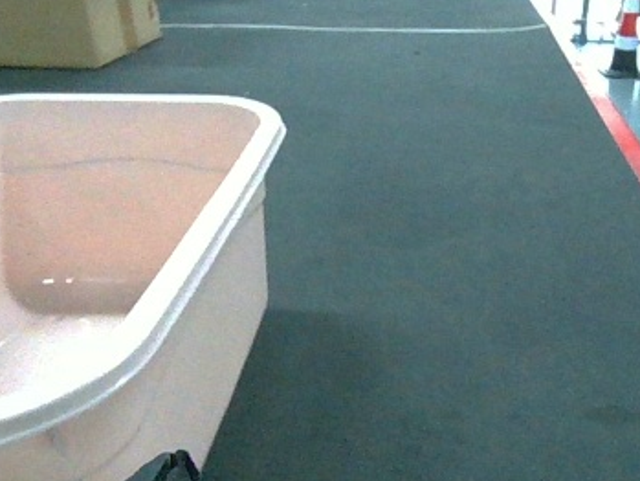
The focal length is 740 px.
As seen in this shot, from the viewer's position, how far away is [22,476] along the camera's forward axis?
9.84 inches

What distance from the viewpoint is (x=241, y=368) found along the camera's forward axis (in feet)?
1.548

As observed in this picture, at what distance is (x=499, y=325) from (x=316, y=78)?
0.725 m

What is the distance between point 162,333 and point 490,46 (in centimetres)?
118.7

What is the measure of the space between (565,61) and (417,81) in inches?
10.96

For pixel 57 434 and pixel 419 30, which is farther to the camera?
pixel 419 30

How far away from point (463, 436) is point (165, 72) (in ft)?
3.094

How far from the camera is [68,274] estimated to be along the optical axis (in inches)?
21.92

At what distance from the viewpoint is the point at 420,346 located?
505 mm

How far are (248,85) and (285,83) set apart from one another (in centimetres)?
5.4

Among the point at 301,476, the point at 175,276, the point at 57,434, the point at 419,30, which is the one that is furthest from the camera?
the point at 419,30

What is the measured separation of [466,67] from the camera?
47.26 inches

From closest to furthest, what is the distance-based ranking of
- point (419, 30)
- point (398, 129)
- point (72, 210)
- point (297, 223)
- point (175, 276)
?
point (175, 276)
point (72, 210)
point (297, 223)
point (398, 129)
point (419, 30)

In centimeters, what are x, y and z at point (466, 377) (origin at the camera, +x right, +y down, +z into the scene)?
(9.6, 9.0, 47.0)

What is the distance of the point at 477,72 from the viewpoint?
1.174 meters

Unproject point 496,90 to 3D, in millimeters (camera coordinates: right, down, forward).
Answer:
(257, -218, 1074)

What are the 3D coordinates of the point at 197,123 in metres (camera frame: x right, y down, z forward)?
(-0.079, -0.075, 0.506)

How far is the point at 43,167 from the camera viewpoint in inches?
20.93

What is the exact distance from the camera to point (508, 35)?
1415 mm

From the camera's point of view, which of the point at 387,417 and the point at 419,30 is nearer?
the point at 387,417

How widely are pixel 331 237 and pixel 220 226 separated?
32.8 centimetres

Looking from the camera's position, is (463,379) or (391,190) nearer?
(463,379)

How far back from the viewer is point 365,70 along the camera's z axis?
1.205 metres
